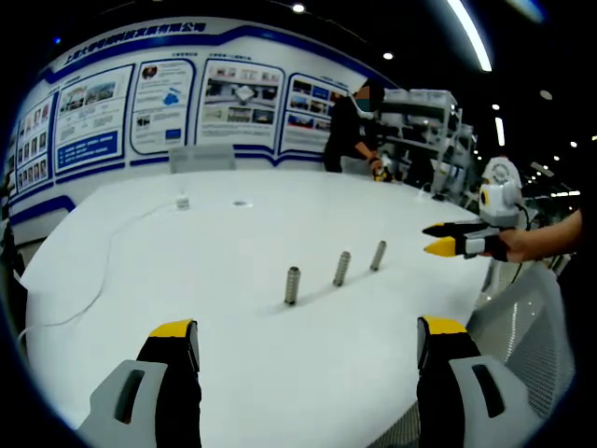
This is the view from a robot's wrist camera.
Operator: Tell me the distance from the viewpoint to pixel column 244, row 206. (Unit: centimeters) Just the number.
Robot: 54.2
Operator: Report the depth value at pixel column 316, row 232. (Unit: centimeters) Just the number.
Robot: 45.4
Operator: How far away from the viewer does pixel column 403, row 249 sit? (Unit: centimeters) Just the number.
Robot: 43.6
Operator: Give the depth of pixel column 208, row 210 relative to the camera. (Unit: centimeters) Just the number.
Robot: 48.7
